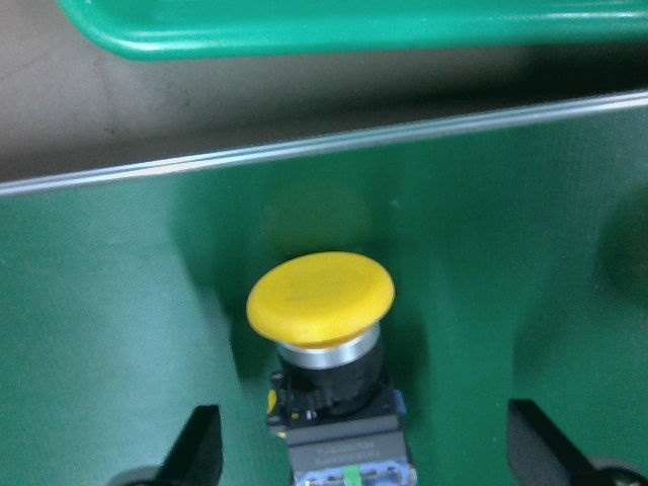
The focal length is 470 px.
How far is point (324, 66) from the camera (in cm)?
18.7
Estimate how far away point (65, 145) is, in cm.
19.3
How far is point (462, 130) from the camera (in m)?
0.131
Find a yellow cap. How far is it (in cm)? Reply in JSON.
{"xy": [320, 299], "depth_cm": 12.7}
